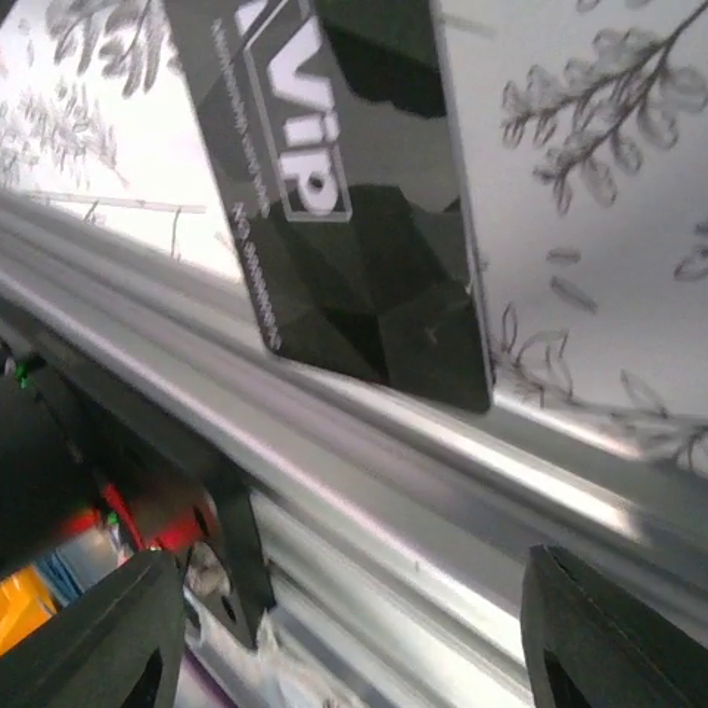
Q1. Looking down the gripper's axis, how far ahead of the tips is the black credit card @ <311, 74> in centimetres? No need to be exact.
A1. 2

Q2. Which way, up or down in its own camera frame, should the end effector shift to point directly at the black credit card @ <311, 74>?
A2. up

